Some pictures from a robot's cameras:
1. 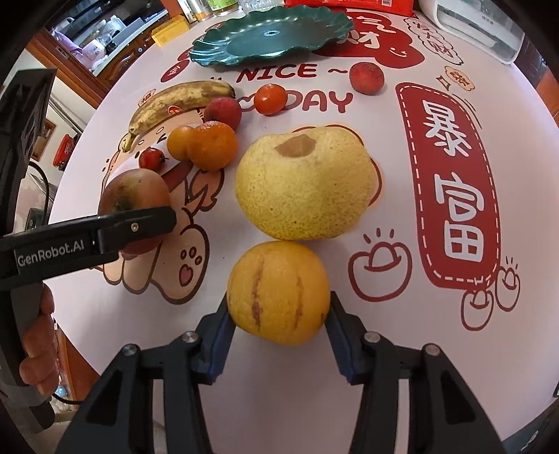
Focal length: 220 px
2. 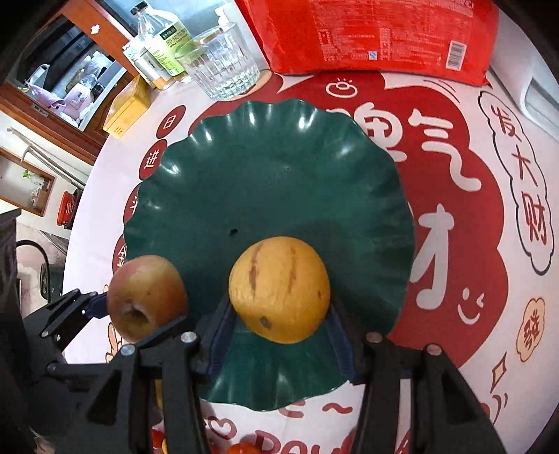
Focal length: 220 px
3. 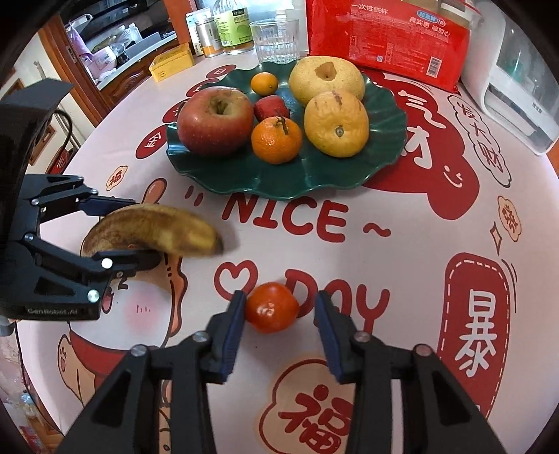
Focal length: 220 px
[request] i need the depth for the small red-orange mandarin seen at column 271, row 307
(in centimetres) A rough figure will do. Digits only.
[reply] 11
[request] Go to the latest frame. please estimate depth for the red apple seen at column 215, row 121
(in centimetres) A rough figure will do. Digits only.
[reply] 13
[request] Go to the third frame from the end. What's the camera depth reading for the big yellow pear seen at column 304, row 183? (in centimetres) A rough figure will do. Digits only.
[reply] 9
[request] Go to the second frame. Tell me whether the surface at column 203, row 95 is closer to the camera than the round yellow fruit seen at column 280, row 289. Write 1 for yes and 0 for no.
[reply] 0
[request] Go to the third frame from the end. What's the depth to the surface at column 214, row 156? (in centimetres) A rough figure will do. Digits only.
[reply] 14
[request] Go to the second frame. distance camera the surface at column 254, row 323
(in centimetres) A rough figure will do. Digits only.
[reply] 9
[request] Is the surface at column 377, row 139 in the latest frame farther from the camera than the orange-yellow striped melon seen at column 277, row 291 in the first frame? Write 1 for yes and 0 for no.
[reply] 1
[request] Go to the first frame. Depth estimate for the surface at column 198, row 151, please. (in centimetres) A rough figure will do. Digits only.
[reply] 14
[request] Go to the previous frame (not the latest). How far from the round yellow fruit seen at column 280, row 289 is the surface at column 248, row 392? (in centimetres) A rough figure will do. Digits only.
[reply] 8
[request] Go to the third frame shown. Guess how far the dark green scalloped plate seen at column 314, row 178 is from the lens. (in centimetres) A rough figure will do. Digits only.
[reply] 14
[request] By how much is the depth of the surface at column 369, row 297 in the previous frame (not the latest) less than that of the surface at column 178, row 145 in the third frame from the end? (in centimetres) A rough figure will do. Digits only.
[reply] 4
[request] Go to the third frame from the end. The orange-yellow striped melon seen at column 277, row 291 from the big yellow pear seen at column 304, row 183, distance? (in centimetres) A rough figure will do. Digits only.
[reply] 5
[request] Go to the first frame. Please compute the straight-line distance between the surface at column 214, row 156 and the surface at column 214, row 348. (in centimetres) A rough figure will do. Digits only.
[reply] 13
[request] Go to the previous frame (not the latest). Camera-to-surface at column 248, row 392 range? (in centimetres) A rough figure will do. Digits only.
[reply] 11
